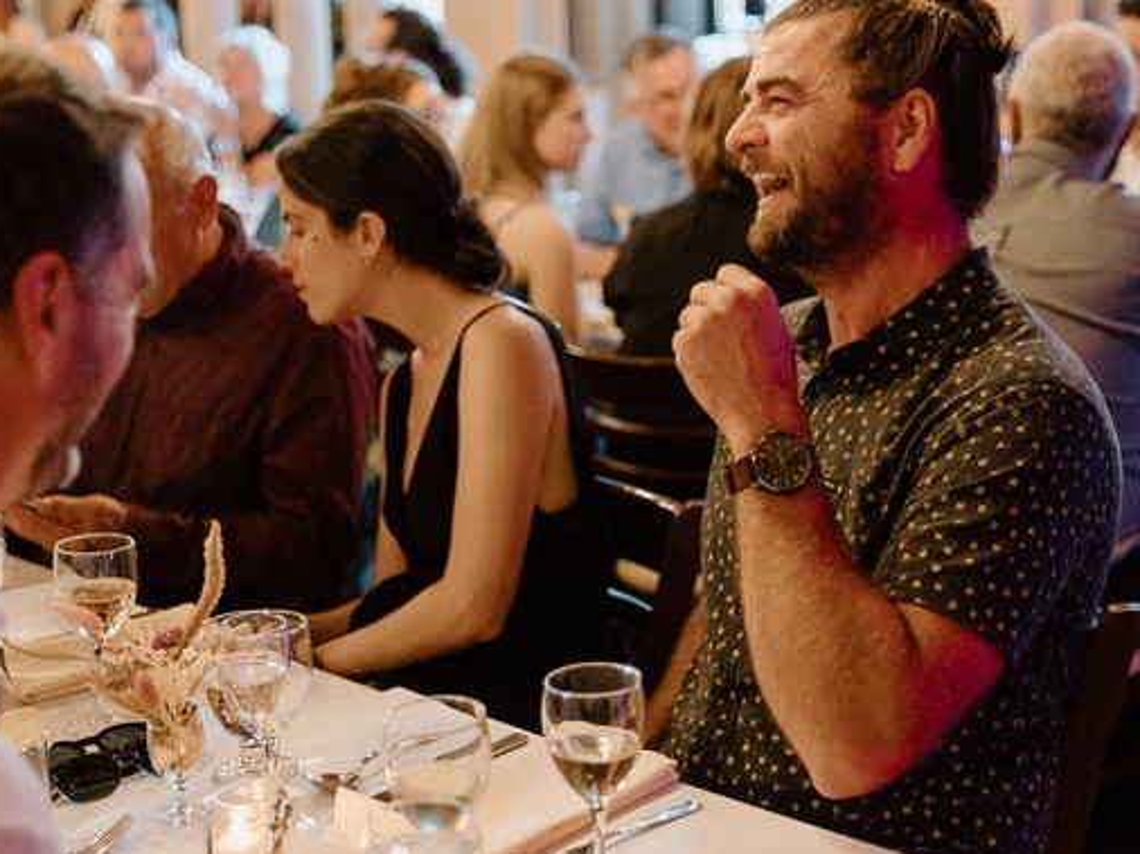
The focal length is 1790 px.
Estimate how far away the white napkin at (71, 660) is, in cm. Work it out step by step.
Opposite edges: (28, 705), (189, 602)
Physical span ~ 23.3 cm
Span in pixels = sqrt((189 - 28)**2 + (705 - 602)**2) = 191 px
Depth = focal length * physical span / span in pixels = 1790 * 23.3 / 191 = 218.4 cm
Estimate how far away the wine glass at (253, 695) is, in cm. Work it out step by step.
Opposite edges: (267, 609), (267, 773)
Physical span ~ 15.8 cm
Span in pixels = 773 - 609 = 164 px
Depth = focal length * physical span / span in pixels = 1790 * 15.8 / 164 = 172.5 cm
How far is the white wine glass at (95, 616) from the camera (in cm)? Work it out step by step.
Opposite edges: (97, 532), (97, 694)
Physical span ~ 18.2 cm
Span in pixels = 694 - 532 = 162 px
Depth = focal length * physical span / span in pixels = 1790 * 18.2 / 162 = 201.1 cm
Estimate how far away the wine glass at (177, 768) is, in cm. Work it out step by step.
Opposite edges: (170, 716), (192, 821)
Physical span ~ 10.4 cm
Span in pixels = sqrt((192 - 170)**2 + (821 - 716)**2) = 107 px
Depth = focal length * physical span / span in pixels = 1790 * 10.4 / 107 = 174.0 cm
